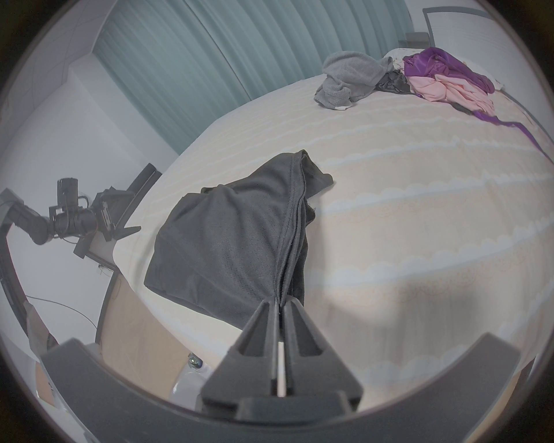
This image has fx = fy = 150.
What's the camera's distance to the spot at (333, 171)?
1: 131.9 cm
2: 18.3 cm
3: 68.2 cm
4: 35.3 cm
2
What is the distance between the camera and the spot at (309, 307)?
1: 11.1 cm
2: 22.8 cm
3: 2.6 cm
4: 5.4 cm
1
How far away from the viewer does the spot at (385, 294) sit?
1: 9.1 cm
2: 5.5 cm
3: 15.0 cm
1
